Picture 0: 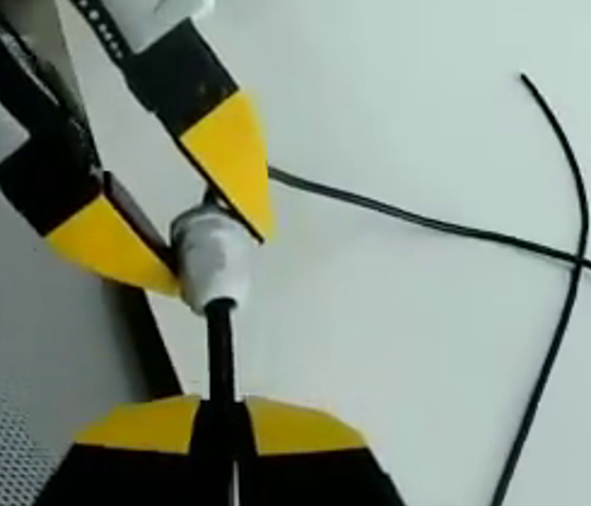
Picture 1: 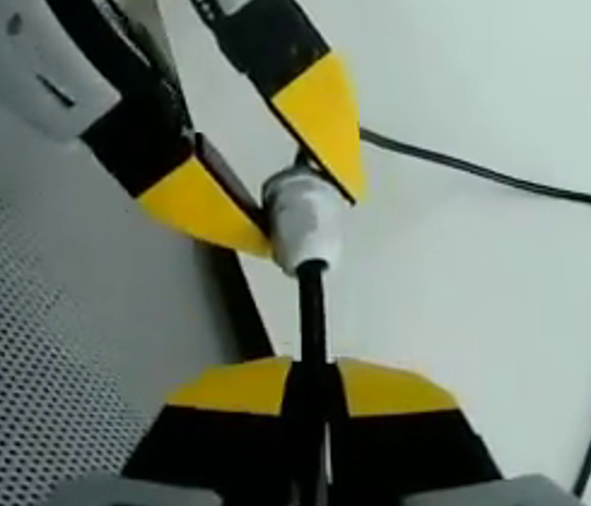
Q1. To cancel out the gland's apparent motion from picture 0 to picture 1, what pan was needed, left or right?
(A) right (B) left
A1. (A)

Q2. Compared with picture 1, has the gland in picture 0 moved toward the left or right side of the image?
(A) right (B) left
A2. (B)

